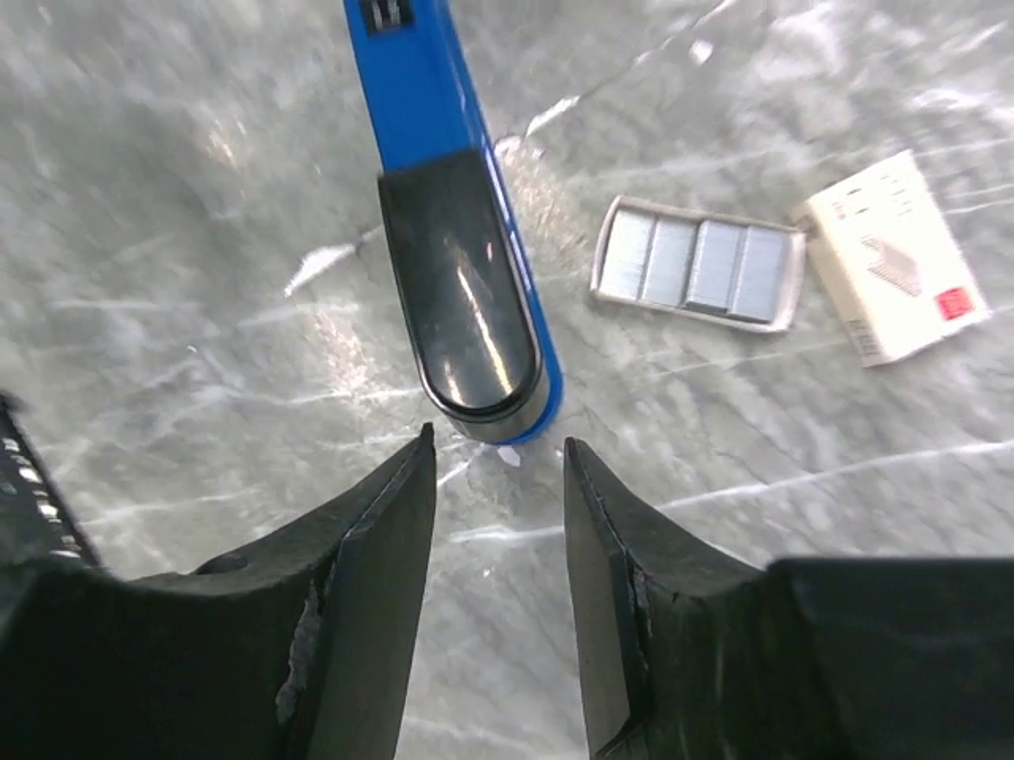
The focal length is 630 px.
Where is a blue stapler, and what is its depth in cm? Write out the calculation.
Pixel: (487, 363)
Edges: (387, 235), (507, 199)
Apparent size = √((507 − 387)² + (235 − 199)²) = 125 px
Physical size ≈ 2.8 cm
Depth = focal length × physical size / apparent size = 630 × 2.8 / 125 = 14.1 cm
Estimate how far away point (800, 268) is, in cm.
19.5
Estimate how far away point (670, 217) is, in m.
0.196
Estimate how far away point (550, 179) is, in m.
0.199
